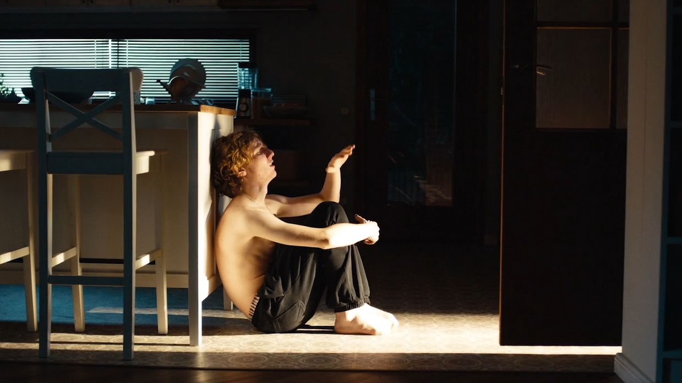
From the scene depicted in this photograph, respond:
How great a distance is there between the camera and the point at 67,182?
3036 mm

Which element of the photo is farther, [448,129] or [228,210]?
[448,129]

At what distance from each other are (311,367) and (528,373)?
0.74m

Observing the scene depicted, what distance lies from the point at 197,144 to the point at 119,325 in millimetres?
927

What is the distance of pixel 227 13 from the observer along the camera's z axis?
19.3 ft

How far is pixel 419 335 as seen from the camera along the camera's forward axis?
3054 millimetres

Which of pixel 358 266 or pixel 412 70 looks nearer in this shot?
pixel 358 266

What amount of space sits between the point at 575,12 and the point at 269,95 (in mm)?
3308

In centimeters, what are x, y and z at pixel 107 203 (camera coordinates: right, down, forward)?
(-100, 5, 326)

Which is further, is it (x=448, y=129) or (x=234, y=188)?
(x=448, y=129)

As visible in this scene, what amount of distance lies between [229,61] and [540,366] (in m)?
4.06

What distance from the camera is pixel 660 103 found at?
2.18m

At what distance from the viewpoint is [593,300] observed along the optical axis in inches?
112

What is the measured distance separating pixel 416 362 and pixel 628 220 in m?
0.87

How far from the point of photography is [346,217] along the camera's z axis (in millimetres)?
3059

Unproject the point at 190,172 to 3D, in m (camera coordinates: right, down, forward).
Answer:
(-0.57, -0.07, 2.87)

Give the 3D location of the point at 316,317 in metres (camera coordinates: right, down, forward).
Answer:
(-0.11, 0.57, 3.39)

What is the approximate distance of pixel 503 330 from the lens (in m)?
2.89

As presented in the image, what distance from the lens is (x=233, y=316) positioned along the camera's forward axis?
3445 mm

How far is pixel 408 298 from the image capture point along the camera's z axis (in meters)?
3.82

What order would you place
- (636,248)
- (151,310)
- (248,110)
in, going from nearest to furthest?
(636,248) → (151,310) → (248,110)

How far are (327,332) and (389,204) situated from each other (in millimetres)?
2845

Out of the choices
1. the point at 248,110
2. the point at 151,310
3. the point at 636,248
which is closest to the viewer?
the point at 636,248
